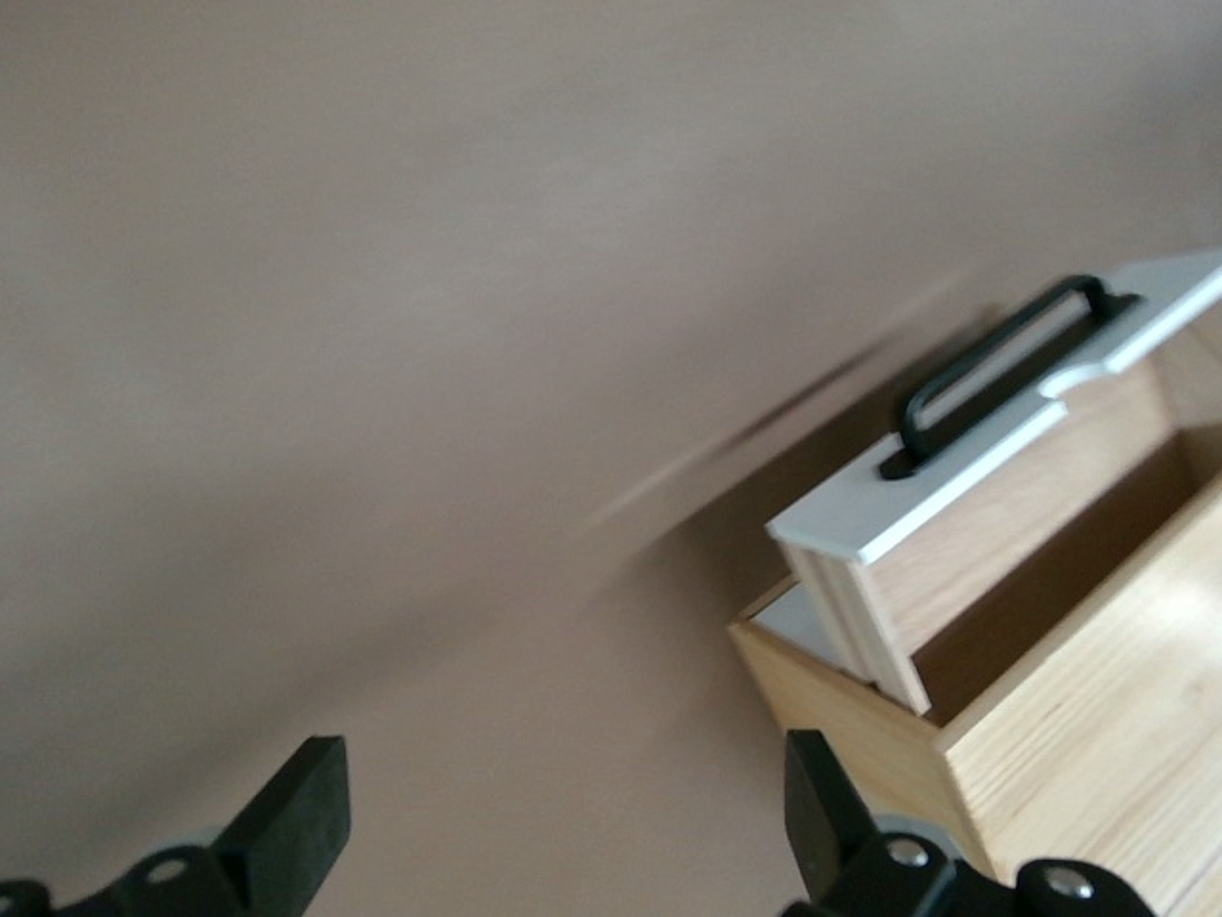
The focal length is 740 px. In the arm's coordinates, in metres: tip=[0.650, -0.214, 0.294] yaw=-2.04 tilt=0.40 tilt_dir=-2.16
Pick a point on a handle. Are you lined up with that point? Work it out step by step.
Handle: pixel (923, 440)
Where the gripper would land: (404, 515)
Error right in the picture ~ 0.239 m
Error up in the picture ~ 0.043 m
Picture right, in the arm's axes = (cos(yaw), sin(yaw)) = (cos(-2.04), sin(-2.04)) = (-0.452, -0.892)
Picture up, in the arm's axes = (-sin(yaw), cos(yaw)) = (0.892, -0.452)
Move = error right * picture right + error up * picture up = 0.239 * (-0.452, -0.892) + 0.043 * (0.892, -0.452) = (-0.070, -0.233) m
Goal = tip + move = (0.650, -0.214) + (-0.070, -0.233) = (0.580, -0.447) m
Length of the move = sqrt((-0.070)**2 + (-0.233)**2) = 0.243 m
Lined up (within 0.02 m)? 0.243 >= 0.02, so no
